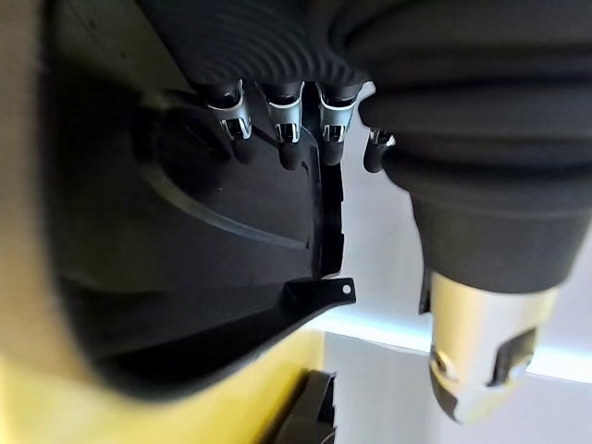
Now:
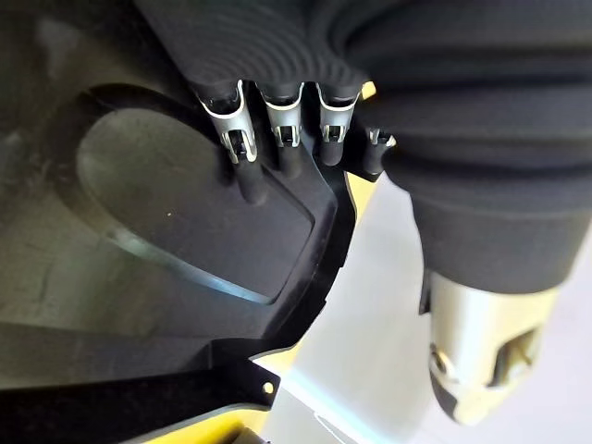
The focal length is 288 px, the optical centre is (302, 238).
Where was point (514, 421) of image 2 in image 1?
hidden
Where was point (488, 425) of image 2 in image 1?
hidden
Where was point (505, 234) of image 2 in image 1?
on the gripper
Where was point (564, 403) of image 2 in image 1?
hidden
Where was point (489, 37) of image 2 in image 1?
on the gripper
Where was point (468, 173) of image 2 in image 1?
on the gripper
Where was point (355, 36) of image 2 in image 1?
on the gripper
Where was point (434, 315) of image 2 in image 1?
on the gripper
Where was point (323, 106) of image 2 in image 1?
on the gripper
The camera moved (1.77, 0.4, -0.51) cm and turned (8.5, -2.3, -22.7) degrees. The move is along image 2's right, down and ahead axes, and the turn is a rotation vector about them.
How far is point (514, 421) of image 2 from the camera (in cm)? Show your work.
In image 1: hidden, so can't triangulate
Depth by eye ≈ 59.7 cm
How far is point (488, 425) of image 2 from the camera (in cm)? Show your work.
In image 1: hidden, so can't triangulate
Depth by eye ≈ 61.1 cm
